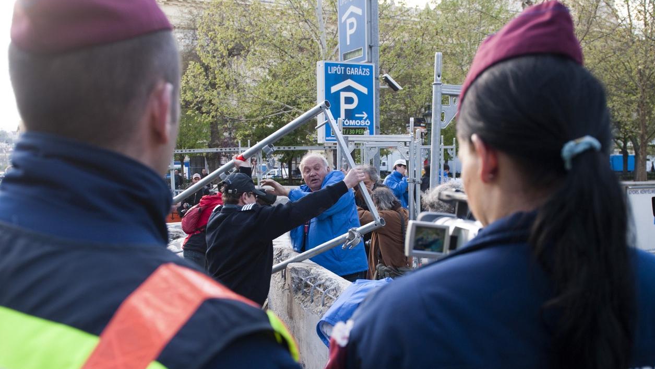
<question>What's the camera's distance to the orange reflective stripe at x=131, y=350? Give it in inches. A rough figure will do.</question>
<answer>about 32 in</answer>
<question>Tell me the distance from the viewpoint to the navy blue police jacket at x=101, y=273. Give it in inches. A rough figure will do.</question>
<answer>about 34 in</answer>
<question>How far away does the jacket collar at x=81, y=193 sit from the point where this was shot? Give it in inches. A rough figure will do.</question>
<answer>about 36 in</answer>
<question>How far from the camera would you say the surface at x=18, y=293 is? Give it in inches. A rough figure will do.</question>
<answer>about 34 in</answer>
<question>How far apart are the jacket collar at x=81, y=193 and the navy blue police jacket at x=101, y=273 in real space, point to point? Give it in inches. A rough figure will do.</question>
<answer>about 4 in</answer>
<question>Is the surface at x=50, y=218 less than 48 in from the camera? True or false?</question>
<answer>true</answer>
